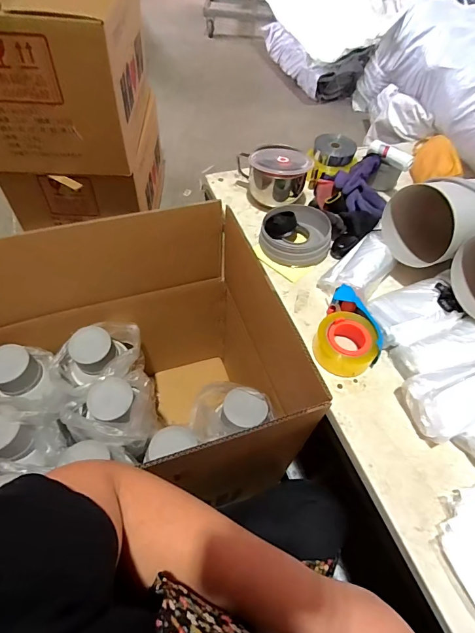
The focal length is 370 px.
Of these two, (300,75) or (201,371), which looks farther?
(300,75)

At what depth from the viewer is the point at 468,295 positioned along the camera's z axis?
2.256 ft

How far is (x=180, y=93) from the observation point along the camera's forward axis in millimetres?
2212

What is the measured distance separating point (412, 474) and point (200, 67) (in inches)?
105.48

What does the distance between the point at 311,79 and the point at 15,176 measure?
78.61 inches

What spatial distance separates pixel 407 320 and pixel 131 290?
2.261 ft

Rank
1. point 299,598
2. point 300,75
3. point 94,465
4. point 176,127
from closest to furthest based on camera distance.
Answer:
point 299,598
point 94,465
point 176,127
point 300,75

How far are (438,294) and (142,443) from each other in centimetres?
68.2

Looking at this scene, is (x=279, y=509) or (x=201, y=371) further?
(x=201, y=371)

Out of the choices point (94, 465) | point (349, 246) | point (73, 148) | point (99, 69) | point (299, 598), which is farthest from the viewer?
point (73, 148)

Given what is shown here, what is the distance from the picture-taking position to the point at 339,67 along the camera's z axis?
2.363 metres

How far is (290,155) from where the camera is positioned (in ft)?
2.806

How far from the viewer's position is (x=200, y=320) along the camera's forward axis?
114.1cm

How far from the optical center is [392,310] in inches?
27.04

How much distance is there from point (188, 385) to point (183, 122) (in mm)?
1579

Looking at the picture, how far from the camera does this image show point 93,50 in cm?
93.9

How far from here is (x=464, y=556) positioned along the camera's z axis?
50.5cm

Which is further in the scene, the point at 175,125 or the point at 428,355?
the point at 175,125

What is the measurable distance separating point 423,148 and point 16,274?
1.091 m

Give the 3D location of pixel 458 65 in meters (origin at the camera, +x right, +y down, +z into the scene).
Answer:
(0.570, -0.648, 0.961)

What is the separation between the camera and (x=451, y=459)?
0.586 meters

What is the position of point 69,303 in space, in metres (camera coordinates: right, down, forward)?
(-0.436, -0.033, 0.965)

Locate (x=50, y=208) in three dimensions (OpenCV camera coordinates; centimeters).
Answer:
(-67.1, -38.7, 133.5)
